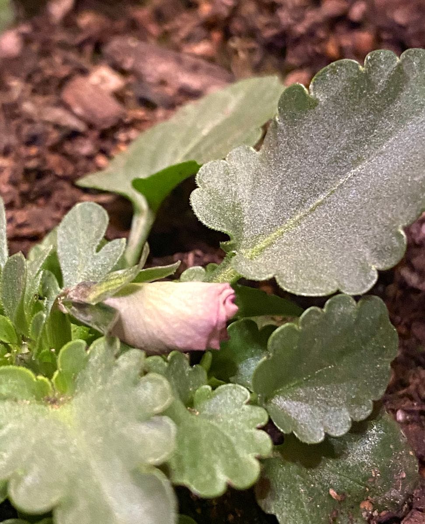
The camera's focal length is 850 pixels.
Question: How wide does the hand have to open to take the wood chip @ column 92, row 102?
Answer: 0.007m

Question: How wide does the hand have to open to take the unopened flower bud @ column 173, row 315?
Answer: 0.008m

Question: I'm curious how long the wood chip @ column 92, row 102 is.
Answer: It measures roughly 0.013m.

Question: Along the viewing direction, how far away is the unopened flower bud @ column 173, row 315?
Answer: Roughly 0.105m from the viewpoint.

